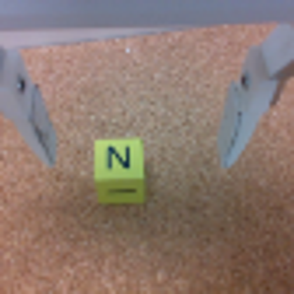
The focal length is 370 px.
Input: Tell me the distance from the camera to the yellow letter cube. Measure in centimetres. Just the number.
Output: 25.2
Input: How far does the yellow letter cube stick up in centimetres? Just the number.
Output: 3.7
